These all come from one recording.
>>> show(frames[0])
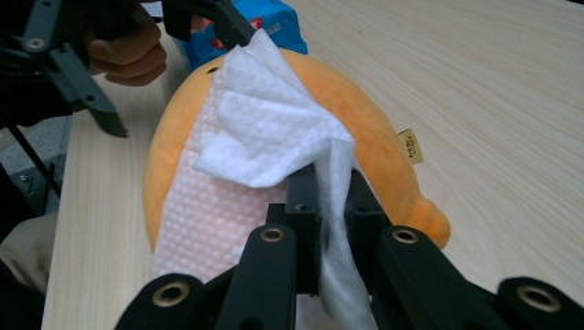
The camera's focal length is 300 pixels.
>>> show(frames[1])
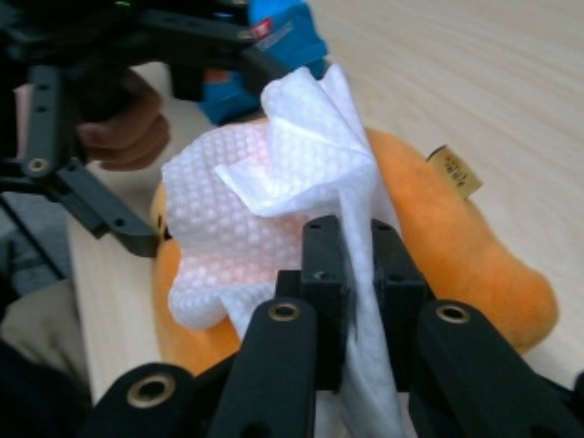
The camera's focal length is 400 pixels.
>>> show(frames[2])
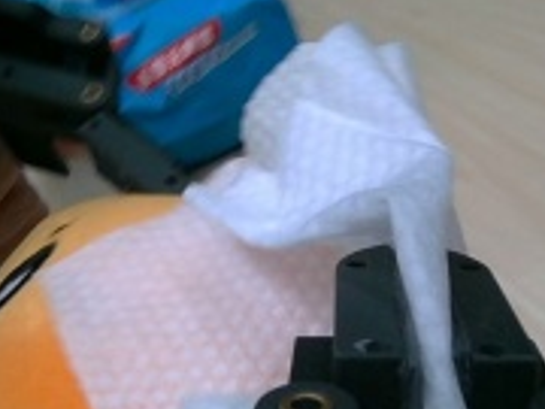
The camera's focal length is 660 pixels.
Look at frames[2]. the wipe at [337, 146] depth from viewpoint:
4.2 inches
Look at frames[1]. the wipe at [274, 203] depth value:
4.1 inches
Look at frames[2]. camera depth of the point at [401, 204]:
3.8 inches
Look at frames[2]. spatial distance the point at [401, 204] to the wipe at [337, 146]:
0.6 inches
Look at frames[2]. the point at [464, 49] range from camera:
14.4 inches
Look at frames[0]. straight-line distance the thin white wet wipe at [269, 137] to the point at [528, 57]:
13.3 inches
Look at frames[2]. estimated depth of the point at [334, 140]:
4.2 inches
